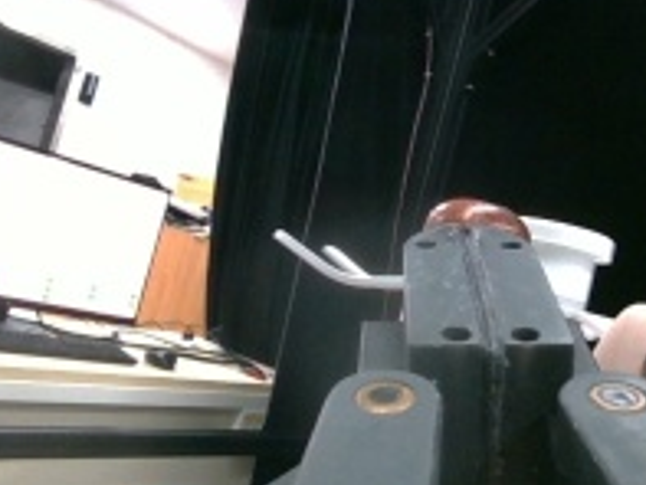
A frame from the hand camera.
Next, the distance between the spot at pixel 257,217 and the spot at pixel 300,401. I need it in m. Digits only.
Answer:
0.8
Tell me the distance from the camera to the spot at pixel 300,401. I need it in m. Digits only.
Answer:
1.4
Which is closer: the spot at pixel 421,447, the spot at pixel 83,440?
Answer:
spot at pixel 421,447
How far off is the spot at pixel 562,93 from whoever took this picture? I need it in m. Digits only.
Answer:
1.4
Does the camera see the spot at pixel 257,217 at a greater distance than the spot at pixel 483,135?
Answer:
yes
depth of the spot at pixel 385,260
I need it in m. Digits only.
Answer:
1.5
How much is the distance from the spot at pixel 385,260 to the spot at pixel 483,135? I need it in m. Digits only.
Answer:
0.3
Any idea how far the spot at pixel 421,447 is from the spot at pixel 83,440? I need it in m. Digits only.
Answer:
1.1
